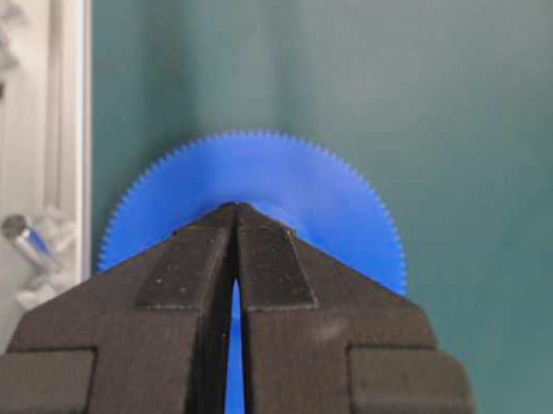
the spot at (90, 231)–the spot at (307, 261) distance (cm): 26.3
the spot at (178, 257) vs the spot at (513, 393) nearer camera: spot at (178, 257)
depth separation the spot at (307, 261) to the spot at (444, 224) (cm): 26.5
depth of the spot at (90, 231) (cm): 35.8
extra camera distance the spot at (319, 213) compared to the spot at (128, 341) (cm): 27.0
